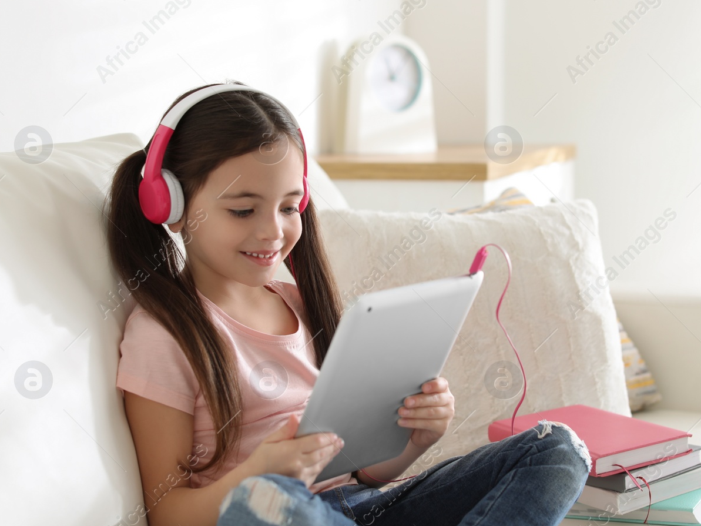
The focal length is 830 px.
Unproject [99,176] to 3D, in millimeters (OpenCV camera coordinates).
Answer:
(-290, -100, 972)

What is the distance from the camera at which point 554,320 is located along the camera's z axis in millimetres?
1298

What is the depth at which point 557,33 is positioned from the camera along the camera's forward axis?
309 cm

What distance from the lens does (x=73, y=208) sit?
887 mm

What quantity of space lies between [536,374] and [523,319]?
87mm

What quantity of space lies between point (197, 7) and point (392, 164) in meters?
0.65

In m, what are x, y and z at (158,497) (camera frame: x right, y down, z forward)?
(-0.20, 0.24, 0.86)

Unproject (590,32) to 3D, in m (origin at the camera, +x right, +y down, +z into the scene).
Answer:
(0.89, -0.86, 3.05)

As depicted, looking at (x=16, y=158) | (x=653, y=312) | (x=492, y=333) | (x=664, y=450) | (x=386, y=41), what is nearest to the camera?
(x=16, y=158)

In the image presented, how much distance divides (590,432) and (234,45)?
1162mm

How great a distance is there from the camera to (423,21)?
292 centimetres

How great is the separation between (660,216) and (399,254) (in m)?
2.11

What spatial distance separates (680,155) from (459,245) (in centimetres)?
206

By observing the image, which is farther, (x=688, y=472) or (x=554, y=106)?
(x=554, y=106)

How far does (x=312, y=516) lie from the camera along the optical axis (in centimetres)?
69

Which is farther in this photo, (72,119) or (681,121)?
(681,121)

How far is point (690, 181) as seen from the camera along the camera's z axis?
120 inches

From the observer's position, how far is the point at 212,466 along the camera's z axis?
0.90 meters

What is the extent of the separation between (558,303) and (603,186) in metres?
1.96

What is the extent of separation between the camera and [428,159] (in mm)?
2225

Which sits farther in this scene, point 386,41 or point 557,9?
point 557,9

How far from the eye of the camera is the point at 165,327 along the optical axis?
894 millimetres

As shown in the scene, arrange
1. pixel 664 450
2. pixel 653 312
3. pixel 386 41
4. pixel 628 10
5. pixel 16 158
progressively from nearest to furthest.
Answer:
pixel 16 158 < pixel 664 450 < pixel 653 312 < pixel 386 41 < pixel 628 10
